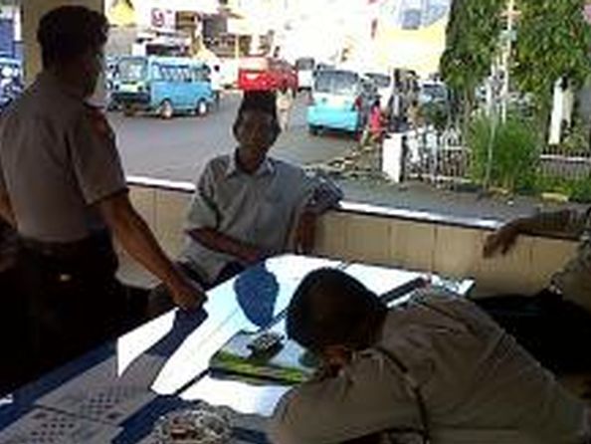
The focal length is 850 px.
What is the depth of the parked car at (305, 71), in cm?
990.6
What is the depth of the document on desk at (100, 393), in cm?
169.7
